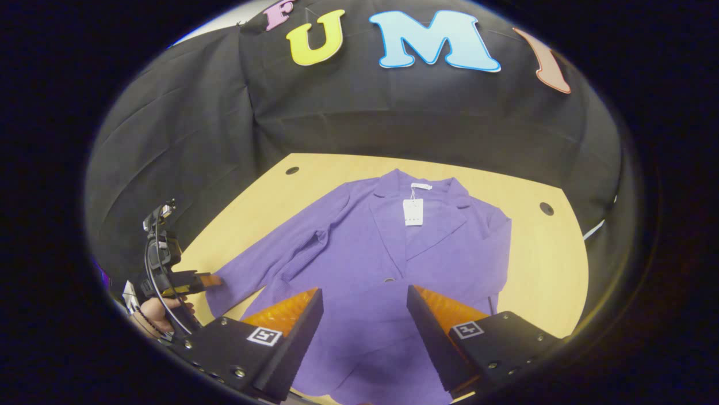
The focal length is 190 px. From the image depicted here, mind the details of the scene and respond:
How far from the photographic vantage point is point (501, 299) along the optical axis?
0.20 meters

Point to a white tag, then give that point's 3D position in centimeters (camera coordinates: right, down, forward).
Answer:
(413, 212), at (11.5, 2.5, 38.3)

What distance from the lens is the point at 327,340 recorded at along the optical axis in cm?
18.7

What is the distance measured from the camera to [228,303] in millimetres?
237

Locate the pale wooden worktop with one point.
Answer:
(543,267)

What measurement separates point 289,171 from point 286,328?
0.64 metres

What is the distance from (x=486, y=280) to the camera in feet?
0.66

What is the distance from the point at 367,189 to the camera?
0.46 metres

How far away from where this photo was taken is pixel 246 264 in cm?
31.7

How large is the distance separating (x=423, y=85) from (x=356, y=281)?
1.898 feet

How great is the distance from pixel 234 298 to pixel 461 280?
0.40 m

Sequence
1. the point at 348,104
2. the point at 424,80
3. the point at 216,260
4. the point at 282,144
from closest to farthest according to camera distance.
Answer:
the point at 216,260 → the point at 424,80 → the point at 348,104 → the point at 282,144

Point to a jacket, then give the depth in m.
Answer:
(387, 256), 0.312 m

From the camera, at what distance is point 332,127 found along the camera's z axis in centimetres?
66.4

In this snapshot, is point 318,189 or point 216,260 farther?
point 318,189

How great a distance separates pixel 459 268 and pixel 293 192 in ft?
1.55

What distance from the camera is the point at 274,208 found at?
1.537 feet

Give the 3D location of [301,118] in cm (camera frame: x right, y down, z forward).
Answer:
(-24.9, -41.0, 69.8)

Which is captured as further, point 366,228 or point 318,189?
point 318,189

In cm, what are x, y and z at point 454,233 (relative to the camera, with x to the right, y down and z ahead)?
(18.8, 6.7, 32.6)
